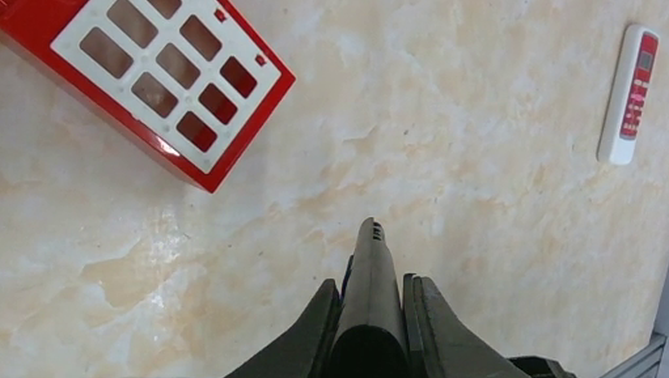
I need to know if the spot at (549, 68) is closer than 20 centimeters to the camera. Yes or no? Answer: no
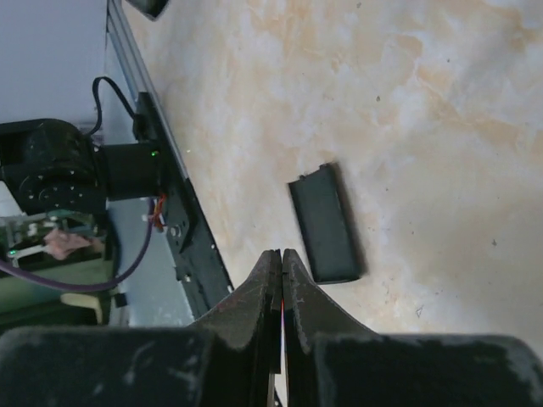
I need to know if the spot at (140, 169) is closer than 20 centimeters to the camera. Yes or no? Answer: no
